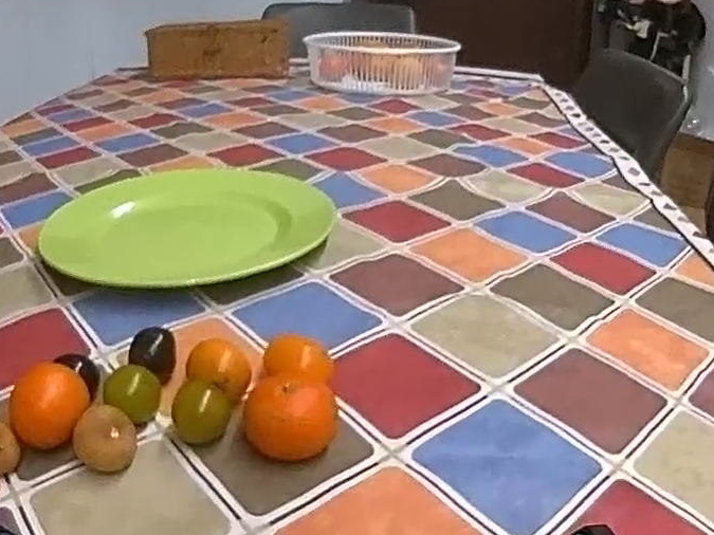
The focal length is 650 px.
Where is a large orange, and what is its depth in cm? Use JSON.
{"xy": [290, 419], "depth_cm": 27.3}
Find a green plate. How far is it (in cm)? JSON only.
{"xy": [184, 228], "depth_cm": 49.9}
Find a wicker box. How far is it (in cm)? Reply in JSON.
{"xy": [219, 47], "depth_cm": 108.8}
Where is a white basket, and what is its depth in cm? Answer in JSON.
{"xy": [348, 61], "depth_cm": 94.1}
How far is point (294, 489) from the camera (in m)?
0.271
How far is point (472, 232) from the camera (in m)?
0.503
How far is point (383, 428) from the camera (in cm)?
30.3
